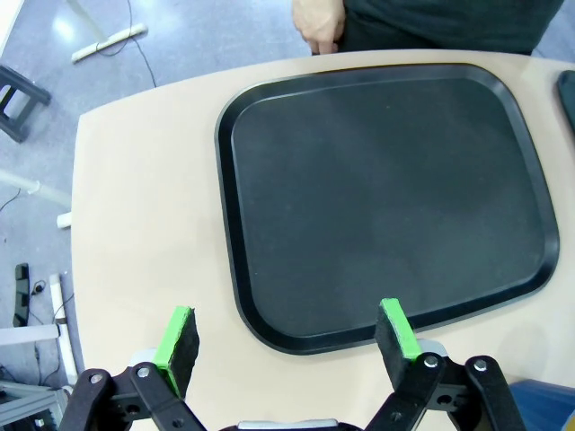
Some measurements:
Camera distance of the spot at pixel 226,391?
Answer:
Its depth is about 11 in.
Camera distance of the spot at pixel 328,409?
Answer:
Its depth is about 10 in.
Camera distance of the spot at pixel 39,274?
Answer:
Its depth is about 48 in.
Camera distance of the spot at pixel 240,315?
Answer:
Its depth is about 11 in.
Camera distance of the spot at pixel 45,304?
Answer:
Its depth is about 47 in.
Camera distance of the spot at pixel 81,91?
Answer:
Its depth is about 55 in.
